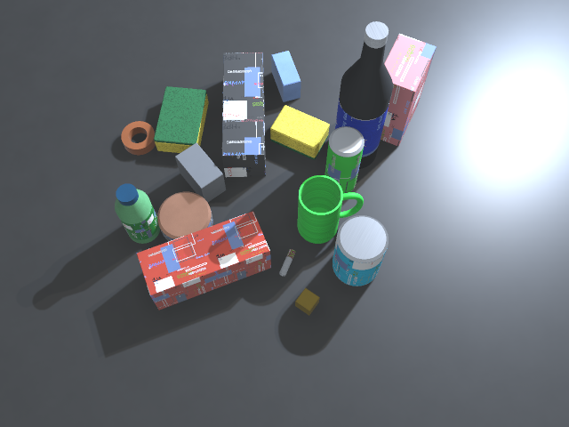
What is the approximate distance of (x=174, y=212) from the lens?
101.6 cm

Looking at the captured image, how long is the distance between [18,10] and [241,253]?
2.297 ft

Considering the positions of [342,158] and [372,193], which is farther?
[372,193]

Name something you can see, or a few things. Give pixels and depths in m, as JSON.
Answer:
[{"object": "can", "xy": [359, 250], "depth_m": 0.908}]

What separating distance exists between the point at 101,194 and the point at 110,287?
16.6 cm

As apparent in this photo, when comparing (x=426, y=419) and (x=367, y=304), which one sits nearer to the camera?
(x=426, y=419)

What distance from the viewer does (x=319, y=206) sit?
3.448ft

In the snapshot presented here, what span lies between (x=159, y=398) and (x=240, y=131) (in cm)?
42.8

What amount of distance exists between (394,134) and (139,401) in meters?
0.586

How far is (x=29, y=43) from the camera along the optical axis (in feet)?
3.952

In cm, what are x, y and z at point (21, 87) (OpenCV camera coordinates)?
(-47.5, -22.7, 116.2)

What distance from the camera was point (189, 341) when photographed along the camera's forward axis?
0.964 metres

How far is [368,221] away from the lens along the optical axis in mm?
927

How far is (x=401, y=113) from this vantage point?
1023 millimetres

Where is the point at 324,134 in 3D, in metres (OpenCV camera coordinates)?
(0.066, -0.132, 1.075)

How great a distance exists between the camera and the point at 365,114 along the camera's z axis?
939 millimetres

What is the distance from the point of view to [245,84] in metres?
1.075

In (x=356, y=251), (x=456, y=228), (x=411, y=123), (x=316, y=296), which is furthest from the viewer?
(x=411, y=123)
